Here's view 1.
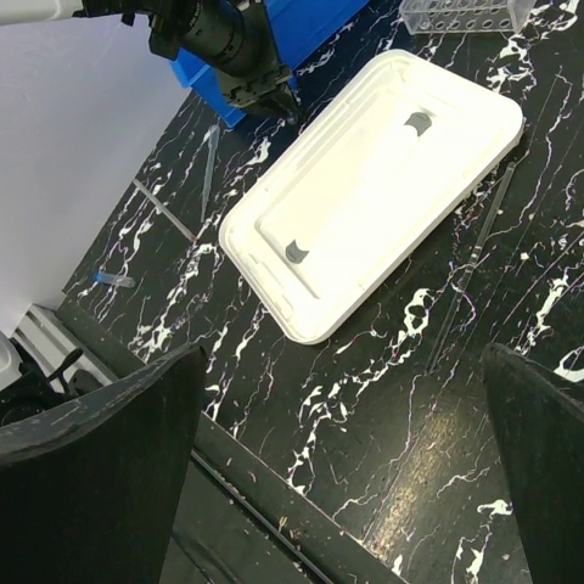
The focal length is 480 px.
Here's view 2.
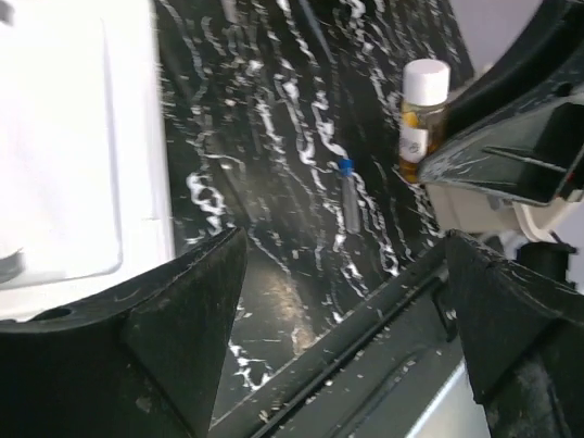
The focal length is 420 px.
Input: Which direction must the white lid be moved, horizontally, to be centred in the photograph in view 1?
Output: Left
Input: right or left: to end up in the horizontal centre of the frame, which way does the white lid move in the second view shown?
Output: Left
